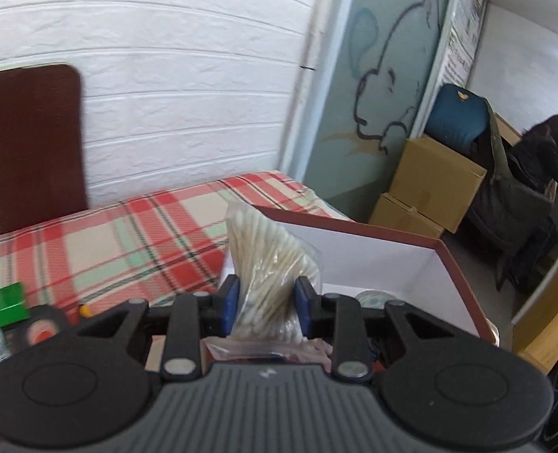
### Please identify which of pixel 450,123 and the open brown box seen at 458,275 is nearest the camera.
the open brown box seen at 458,275

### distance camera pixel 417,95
46.2 inches

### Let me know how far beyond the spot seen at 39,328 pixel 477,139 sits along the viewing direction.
36.6 inches

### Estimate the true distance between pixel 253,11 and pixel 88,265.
20.5 inches

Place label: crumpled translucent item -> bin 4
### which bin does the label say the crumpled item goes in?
bin 4

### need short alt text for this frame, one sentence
A black gripper holds a crumpled, translucent plastic-like item near an open box on a red checked tablecloth.

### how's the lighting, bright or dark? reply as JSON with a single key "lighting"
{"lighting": "bright"}

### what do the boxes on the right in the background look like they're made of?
brown cardboard

